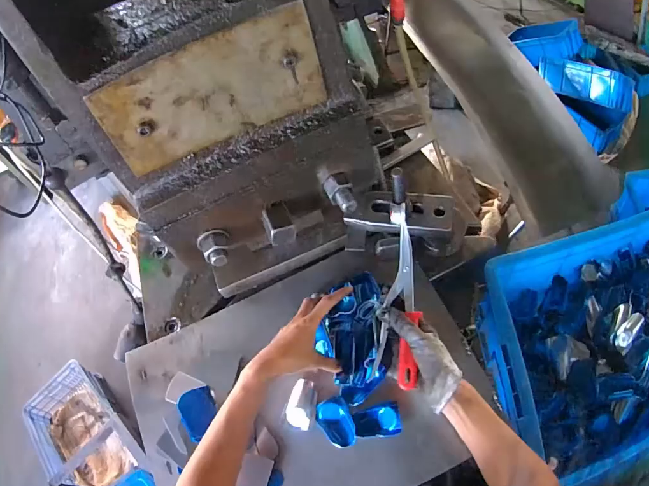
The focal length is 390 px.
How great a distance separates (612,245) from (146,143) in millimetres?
713

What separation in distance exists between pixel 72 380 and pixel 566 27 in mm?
3089

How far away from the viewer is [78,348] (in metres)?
1.589

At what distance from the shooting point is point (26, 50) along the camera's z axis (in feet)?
0.671

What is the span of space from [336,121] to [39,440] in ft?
5.571

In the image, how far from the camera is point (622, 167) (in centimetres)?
144.0

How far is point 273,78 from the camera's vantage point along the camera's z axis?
0.325 metres

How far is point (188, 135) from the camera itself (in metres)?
0.333

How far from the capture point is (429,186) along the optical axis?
64.7 cm

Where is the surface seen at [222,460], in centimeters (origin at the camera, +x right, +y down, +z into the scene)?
(-9.3, 21.8, 33.9)

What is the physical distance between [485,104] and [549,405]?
1265mm

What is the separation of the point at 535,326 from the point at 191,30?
62.0cm

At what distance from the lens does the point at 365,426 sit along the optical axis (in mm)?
448

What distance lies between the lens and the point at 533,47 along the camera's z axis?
176.9cm

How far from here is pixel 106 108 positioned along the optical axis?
274mm

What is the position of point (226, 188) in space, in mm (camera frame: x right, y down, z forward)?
(-95, -53, 373)

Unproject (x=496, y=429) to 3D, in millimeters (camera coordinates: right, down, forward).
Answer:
(195, 201, 366)
